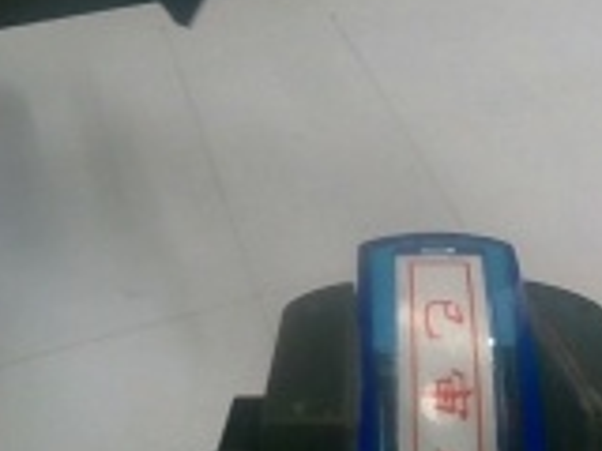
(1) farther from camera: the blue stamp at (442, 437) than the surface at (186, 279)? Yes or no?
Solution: no
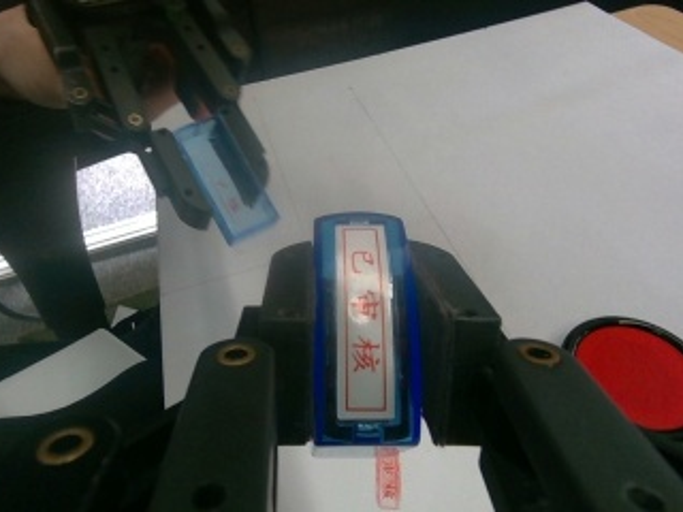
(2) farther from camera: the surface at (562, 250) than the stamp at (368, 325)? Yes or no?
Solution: yes
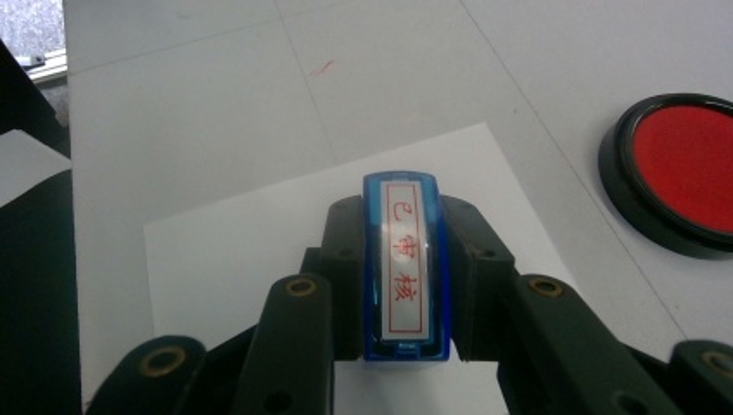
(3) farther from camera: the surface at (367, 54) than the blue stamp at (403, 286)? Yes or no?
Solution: yes
